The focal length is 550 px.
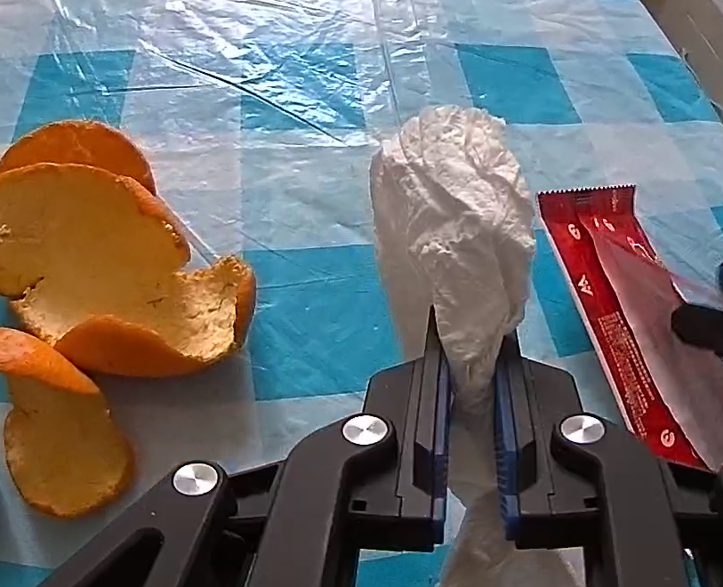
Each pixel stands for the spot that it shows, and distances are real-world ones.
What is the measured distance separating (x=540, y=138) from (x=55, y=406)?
0.23 metres

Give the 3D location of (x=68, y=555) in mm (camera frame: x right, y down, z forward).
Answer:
(-99, 90, 148)

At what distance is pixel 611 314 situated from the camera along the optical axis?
0.628 feet

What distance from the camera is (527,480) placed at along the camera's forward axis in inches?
2.92

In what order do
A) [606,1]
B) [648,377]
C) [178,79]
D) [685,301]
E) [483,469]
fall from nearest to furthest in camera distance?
[483,469] → [648,377] → [685,301] → [178,79] → [606,1]

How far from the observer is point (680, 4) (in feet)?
2.14

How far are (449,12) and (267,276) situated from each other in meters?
0.18

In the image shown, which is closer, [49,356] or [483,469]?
[483,469]

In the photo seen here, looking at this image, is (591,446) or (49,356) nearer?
(591,446)

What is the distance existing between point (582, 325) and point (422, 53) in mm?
155

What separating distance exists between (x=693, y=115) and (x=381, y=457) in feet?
0.94

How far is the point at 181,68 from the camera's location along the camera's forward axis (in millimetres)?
234

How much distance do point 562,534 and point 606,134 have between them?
0.759ft

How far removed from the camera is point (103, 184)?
169mm

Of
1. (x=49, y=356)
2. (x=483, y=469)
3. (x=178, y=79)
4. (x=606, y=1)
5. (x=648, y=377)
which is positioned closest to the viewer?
(x=483, y=469)

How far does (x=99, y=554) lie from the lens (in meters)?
0.06

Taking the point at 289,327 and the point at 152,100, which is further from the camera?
the point at 152,100

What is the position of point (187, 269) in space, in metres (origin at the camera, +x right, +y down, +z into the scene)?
(-0.064, -0.007, 0.195)

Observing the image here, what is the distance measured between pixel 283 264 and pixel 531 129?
0.13m

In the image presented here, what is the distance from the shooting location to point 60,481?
0.15 m

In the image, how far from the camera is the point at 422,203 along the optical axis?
0.11m

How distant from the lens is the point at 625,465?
0.229ft

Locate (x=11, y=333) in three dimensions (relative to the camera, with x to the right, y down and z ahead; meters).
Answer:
(-0.107, 0.017, 0.142)
